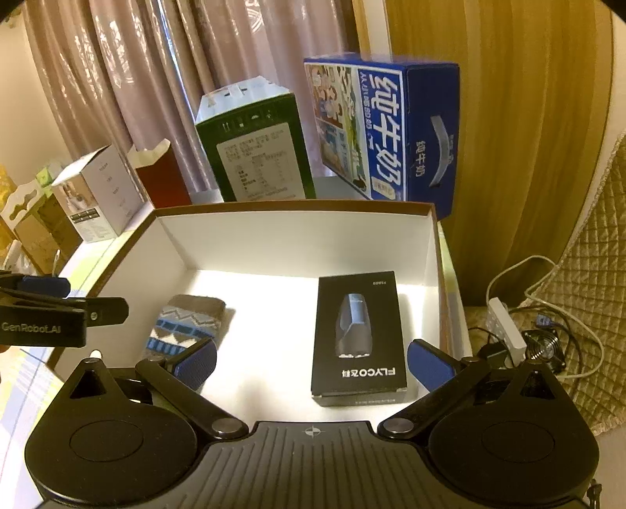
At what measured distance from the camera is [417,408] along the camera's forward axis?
63mm

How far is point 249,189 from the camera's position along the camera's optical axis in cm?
37.4

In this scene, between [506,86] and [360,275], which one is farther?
[506,86]

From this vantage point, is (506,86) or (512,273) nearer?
(506,86)

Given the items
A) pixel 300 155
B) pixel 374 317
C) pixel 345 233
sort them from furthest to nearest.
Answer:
1. pixel 300 155
2. pixel 345 233
3. pixel 374 317

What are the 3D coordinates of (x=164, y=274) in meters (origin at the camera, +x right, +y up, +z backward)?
(-0.206, -0.006, -0.370)

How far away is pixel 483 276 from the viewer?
0.664 m

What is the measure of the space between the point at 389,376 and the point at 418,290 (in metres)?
0.131

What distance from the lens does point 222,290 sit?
378 millimetres

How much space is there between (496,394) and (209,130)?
1.172 feet

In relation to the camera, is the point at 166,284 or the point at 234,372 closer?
the point at 234,372

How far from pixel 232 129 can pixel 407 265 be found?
10.09 inches

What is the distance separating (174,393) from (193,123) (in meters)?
1.455

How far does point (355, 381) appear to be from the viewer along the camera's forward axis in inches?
8.72

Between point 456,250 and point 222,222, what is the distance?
0.523 metres

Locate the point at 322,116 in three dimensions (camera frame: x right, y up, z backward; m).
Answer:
(0.017, 0.272, -0.468)

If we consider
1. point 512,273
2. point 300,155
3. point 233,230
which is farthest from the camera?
point 512,273

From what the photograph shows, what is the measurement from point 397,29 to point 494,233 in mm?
479

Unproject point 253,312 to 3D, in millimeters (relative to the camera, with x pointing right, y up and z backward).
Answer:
(-72, -51, -346)

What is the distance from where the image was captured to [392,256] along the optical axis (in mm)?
298

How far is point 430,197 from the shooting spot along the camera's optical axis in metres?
0.361

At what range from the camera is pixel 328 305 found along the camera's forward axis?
280 mm

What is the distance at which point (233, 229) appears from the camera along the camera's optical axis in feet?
1.082
